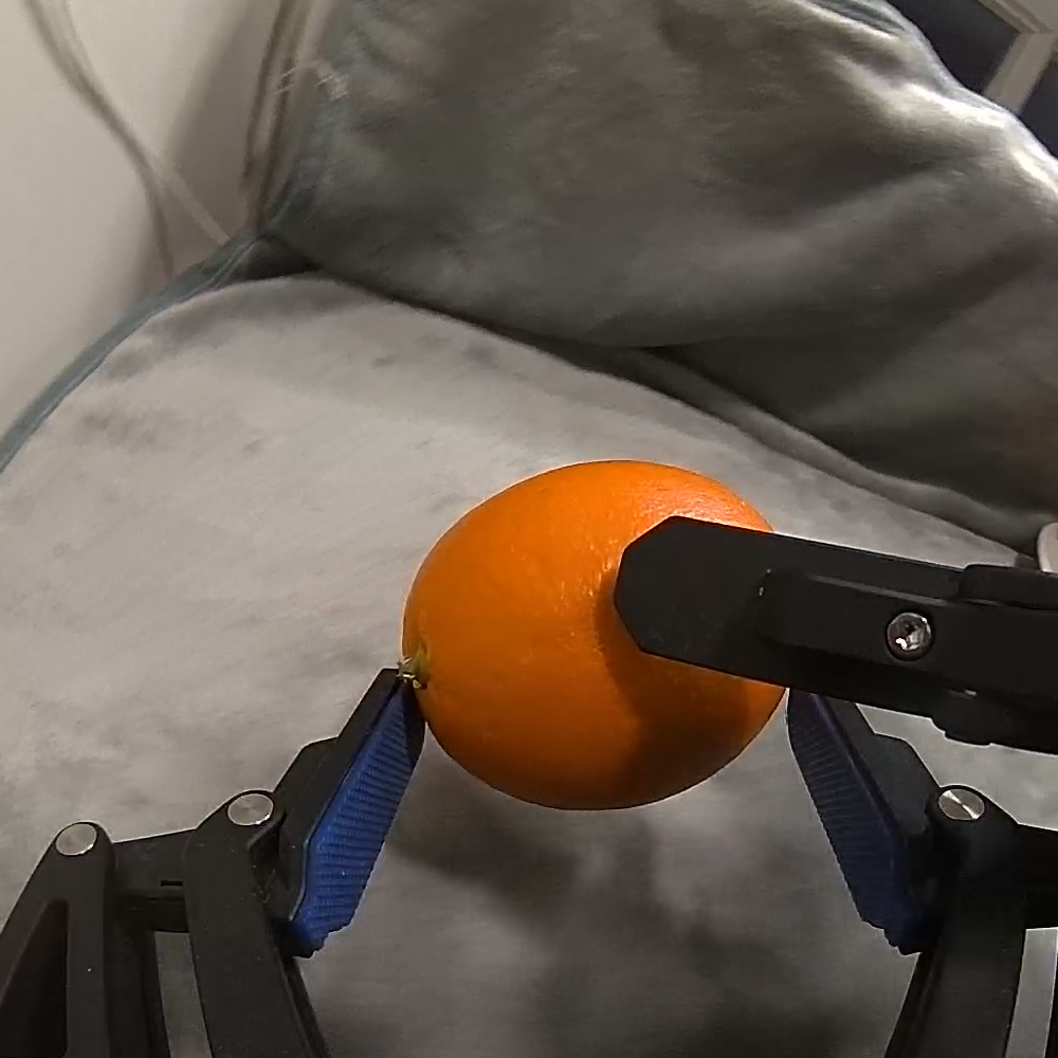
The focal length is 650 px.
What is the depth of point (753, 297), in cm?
27.1
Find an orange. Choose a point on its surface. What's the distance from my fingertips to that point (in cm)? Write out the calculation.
Where the fingertips would meet: pixel (608, 676), depth ≈ 13.1 cm
Orange: pixel (530, 674), depth ≈ 9.2 cm
Ahead = object depth − fingertip depth = 9.2 − 13.1 = -3.9 cm
Right of the fingertips ≈ -1.1 cm
Down from the fingertips ≈ -1.0 cm
Total distance = √(ahead² + right² + down²) = √((-3.9)² + (-1.1)² + (-1.0)²) = 4.2 cm
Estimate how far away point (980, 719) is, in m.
0.06
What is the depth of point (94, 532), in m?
0.15
